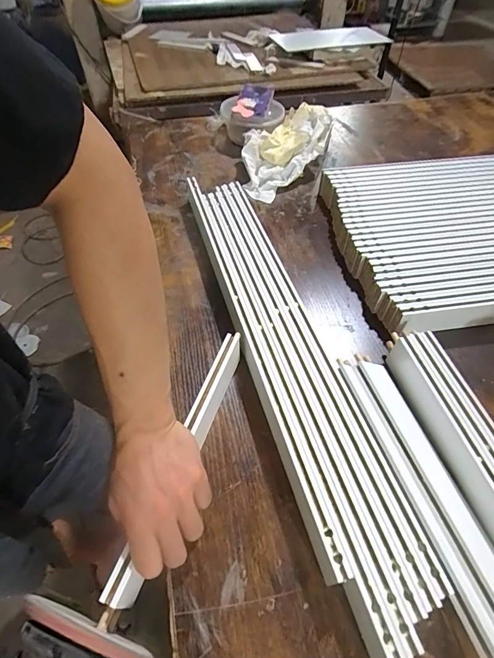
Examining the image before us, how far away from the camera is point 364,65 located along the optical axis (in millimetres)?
1571

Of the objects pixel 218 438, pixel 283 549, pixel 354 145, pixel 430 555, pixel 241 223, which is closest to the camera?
pixel 430 555

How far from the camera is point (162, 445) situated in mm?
337

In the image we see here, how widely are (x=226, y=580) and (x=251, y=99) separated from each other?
85.7cm

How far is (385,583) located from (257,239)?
467 mm

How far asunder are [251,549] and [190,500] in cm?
9.3

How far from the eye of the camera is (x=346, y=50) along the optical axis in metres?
1.412

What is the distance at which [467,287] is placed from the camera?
519mm

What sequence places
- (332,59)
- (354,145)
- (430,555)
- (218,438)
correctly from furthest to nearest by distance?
(332,59)
(354,145)
(218,438)
(430,555)

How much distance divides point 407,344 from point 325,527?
0.246 metres

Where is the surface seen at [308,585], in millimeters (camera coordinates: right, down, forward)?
(59, 245, 345)

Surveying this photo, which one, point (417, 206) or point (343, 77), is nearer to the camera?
point (417, 206)

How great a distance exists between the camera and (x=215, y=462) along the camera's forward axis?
41.4cm

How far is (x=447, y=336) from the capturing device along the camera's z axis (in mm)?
536

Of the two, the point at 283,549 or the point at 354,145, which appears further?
the point at 354,145

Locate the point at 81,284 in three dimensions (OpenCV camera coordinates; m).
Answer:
(-0.128, -0.035, 0.279)

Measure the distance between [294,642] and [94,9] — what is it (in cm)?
275.0

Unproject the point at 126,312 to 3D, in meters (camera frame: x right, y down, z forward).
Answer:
(-0.096, -0.013, 0.289)

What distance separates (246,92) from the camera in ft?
2.692

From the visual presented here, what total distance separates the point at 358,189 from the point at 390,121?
41.1cm

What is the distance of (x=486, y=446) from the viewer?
0.377 meters

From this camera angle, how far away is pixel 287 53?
5.125 ft
